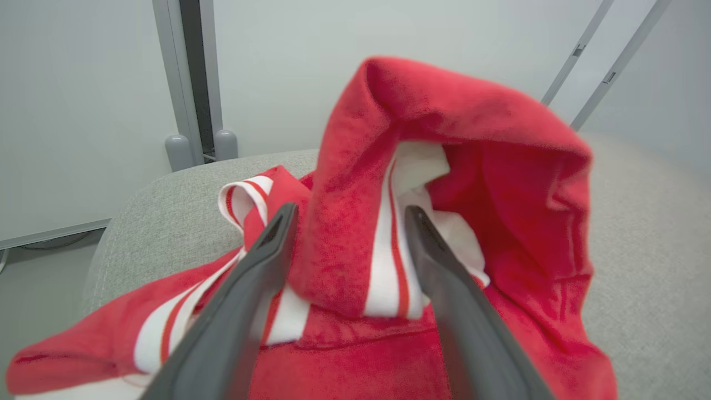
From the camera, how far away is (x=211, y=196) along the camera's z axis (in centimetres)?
23.7

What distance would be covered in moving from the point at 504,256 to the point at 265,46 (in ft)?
1.550

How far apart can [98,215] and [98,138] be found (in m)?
0.161

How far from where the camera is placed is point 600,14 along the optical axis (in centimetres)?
74.0

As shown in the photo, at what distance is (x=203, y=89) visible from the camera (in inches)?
17.31

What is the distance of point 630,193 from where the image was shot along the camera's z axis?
0.341 m

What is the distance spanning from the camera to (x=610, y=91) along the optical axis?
31.22 inches

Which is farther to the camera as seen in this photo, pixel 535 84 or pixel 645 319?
pixel 535 84

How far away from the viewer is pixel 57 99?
0.347 m

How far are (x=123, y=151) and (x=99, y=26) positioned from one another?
0.188m

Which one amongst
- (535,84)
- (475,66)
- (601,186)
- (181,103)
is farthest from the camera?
(535,84)

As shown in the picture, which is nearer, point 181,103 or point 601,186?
point 601,186

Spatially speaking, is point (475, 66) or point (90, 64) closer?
point (90, 64)

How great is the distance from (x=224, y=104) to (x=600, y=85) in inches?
42.37

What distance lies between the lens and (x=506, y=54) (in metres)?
0.703

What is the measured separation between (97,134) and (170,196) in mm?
293

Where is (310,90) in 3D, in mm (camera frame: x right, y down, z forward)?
(-84, -209, 527)

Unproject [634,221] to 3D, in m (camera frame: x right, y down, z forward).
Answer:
(0.313, 0.027, 0.286)

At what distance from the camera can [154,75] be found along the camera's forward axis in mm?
390

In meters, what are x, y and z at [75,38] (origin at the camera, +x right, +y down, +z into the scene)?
(-0.350, -0.202, 0.318)

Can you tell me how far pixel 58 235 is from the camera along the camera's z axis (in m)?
0.461

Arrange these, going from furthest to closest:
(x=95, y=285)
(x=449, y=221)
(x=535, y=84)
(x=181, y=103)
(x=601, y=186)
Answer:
(x=535, y=84) → (x=181, y=103) → (x=601, y=186) → (x=95, y=285) → (x=449, y=221)

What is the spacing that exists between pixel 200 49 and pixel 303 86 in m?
0.177
